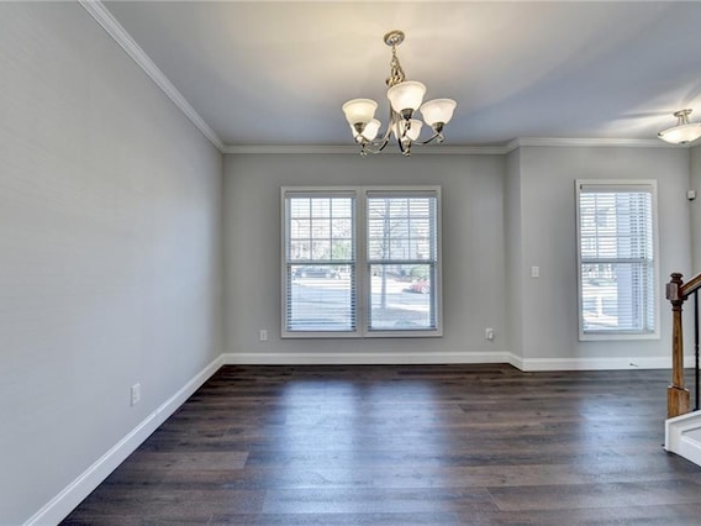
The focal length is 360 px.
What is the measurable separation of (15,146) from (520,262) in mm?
4188

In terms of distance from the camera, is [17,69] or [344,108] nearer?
[17,69]

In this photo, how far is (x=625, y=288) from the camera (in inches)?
160

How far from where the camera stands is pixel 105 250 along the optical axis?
77.0 inches

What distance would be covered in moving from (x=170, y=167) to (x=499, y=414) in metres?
3.24

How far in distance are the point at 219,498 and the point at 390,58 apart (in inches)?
110

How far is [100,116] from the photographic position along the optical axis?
6.28 feet

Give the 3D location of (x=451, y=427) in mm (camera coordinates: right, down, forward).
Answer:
(721, 1185, 2589)

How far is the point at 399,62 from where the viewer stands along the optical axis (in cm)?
240

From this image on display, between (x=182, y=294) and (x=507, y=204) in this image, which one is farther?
(x=507, y=204)

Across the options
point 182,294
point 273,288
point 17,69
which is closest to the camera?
point 17,69

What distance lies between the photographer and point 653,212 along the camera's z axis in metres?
4.07

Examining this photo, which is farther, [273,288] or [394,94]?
[273,288]

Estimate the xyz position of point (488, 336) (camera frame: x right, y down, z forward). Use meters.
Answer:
(1.62, 0.87, 4.26)

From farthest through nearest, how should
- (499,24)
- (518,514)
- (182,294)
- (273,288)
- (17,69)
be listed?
(273,288), (182,294), (499,24), (518,514), (17,69)

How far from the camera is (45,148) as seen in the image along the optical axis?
1.54 metres

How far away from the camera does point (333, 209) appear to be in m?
4.20

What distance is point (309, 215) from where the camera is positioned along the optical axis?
4200mm

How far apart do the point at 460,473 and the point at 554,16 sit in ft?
8.58

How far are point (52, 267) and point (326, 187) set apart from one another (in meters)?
2.95

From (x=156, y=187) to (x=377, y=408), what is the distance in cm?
240

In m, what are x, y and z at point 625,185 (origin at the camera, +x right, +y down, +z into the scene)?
(3.05, -0.86, 4.06)

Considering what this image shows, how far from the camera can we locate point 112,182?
6.66ft
